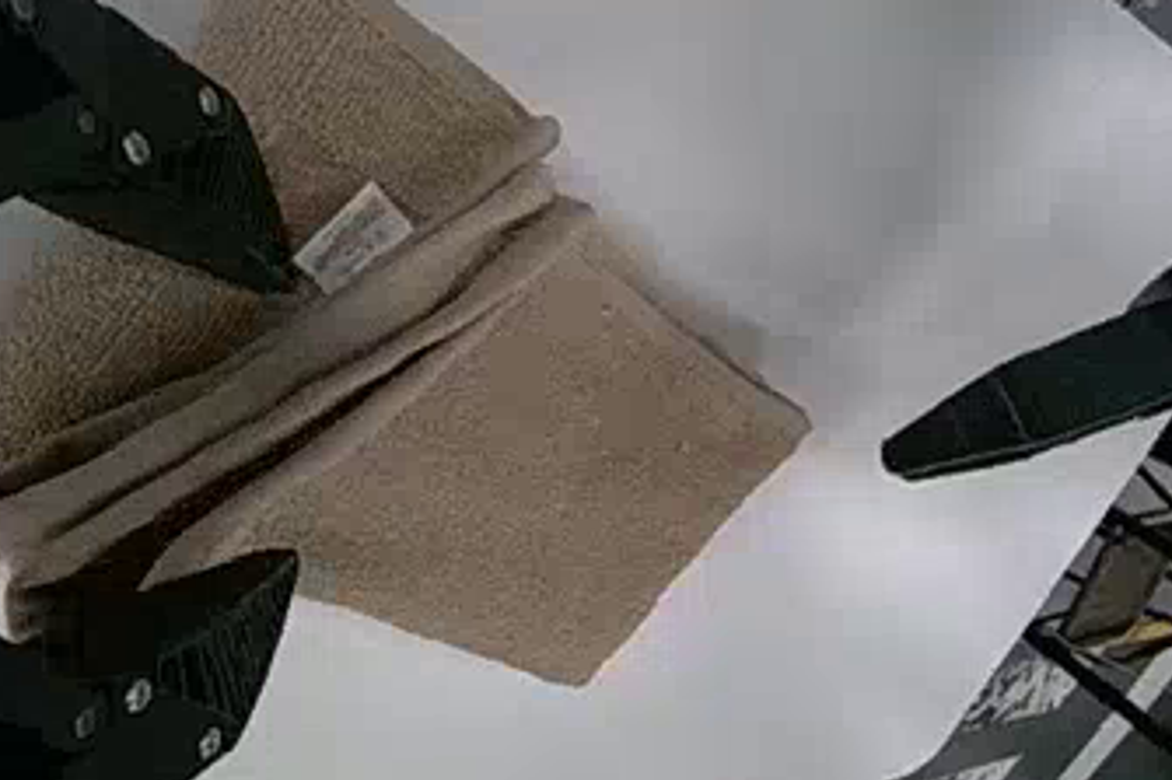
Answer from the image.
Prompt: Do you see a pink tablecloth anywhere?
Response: no

Prompt: What depth does the camera see the white tag at in cm?
Response: I'd say 23.7 centimeters.

